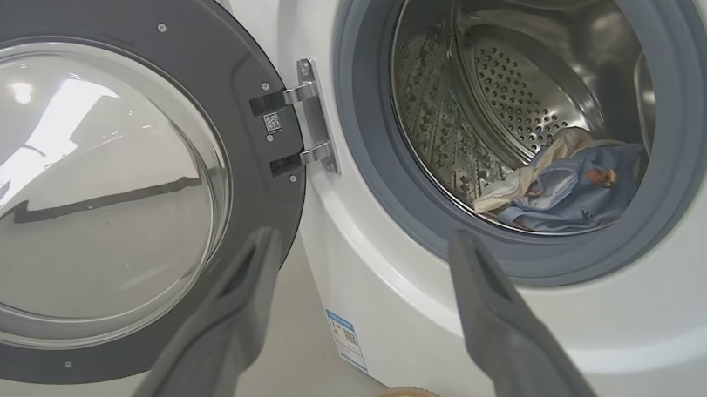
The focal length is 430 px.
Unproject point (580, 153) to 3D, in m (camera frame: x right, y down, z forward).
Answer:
(0.241, -0.048, 0.453)

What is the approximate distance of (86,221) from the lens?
15.21 inches

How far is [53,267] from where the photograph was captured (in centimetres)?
39.4

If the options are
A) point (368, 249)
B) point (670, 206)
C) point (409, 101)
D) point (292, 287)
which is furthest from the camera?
point (292, 287)

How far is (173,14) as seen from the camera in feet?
1.207

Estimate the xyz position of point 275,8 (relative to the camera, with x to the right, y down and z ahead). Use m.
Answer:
(-0.079, -0.191, 0.413)

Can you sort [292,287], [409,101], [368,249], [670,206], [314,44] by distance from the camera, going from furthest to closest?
1. [292,287]
2. [409,101]
3. [368,249]
4. [314,44]
5. [670,206]

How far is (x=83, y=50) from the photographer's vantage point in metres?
0.349

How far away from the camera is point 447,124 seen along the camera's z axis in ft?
2.050

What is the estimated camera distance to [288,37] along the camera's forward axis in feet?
1.427

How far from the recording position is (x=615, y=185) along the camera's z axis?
40.3 cm

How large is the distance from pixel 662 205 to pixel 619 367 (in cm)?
14.6

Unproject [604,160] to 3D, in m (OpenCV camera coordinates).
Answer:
(0.250, -0.038, 0.424)

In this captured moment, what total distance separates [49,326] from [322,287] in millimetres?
333

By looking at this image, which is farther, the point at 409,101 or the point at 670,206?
the point at 409,101

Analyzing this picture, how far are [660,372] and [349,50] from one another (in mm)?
362

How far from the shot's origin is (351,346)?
26.10 inches

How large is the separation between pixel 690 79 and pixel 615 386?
247 millimetres

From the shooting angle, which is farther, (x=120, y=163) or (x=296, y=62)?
(x=296, y=62)

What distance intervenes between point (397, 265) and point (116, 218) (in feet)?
0.976

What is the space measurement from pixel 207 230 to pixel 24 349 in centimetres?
20.7

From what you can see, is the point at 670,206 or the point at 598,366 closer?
the point at 670,206

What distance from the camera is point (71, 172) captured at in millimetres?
364
